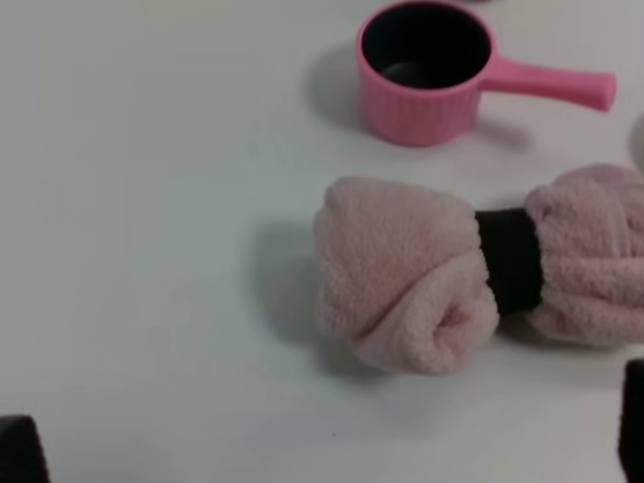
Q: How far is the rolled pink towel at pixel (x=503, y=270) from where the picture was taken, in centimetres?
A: 36.4 cm
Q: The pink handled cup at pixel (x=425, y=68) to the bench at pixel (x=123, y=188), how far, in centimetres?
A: 22.0 cm
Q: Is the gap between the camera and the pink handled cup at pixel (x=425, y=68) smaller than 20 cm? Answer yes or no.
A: No
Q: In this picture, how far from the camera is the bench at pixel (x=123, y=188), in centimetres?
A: 46.0 cm
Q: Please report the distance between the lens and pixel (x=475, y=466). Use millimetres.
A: 355 mm
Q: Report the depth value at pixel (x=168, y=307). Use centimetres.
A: 41.0 cm
